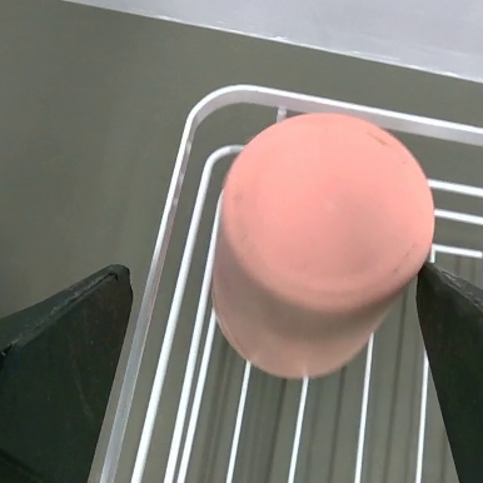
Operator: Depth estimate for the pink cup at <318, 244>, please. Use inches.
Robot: approximately 4.8 inches
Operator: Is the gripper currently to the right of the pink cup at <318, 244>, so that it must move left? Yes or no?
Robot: no
